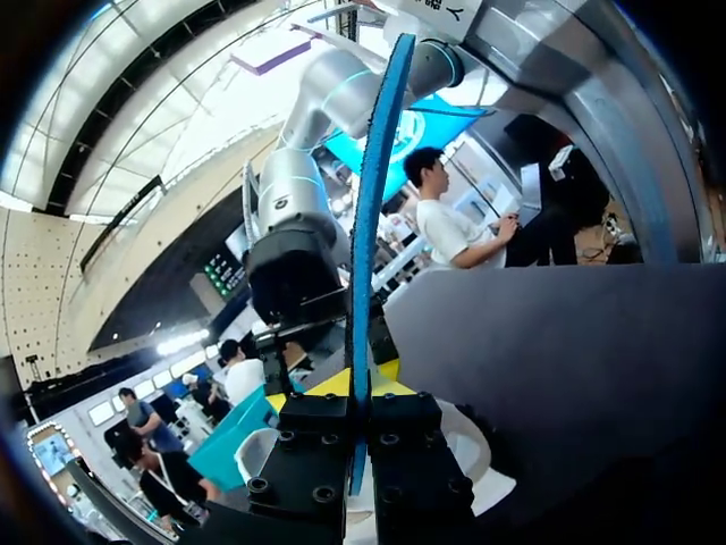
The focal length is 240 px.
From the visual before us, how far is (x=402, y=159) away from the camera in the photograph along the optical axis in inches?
56.27

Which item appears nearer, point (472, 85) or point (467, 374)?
point (467, 374)

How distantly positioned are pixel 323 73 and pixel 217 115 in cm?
626.8

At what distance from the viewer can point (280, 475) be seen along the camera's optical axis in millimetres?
47

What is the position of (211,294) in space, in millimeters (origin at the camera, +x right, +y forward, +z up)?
(-4331, 5997, -480)

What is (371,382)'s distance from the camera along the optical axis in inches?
3.86

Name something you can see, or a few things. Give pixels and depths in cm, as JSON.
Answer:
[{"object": "insole", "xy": [369, 227], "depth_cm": 7.3}]

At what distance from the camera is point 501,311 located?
1.133ft

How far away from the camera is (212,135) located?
4566 mm

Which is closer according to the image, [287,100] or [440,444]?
[440,444]

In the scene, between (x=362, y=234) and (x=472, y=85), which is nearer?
(x=362, y=234)

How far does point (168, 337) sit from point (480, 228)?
7.53 m

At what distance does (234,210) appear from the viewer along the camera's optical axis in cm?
570.3

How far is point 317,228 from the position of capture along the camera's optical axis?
26.4 centimetres

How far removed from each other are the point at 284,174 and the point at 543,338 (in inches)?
15.42

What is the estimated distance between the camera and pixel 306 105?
35.8 centimetres

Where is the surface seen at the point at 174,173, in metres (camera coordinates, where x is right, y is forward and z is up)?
(-5.267, 4.754, 2.958)

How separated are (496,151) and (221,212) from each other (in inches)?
253.22
